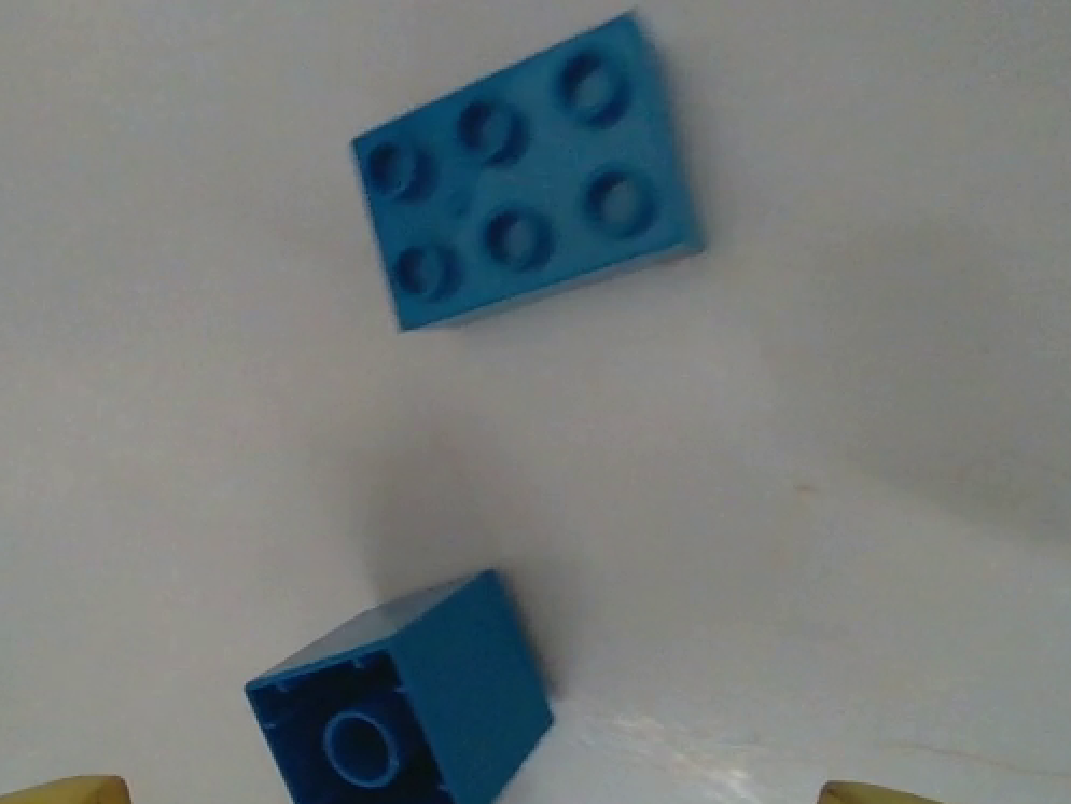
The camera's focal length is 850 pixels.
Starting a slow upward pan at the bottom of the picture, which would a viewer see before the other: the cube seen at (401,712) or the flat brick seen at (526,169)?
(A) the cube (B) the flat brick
A

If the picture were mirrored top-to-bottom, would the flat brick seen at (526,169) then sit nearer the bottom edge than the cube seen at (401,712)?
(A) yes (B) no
A

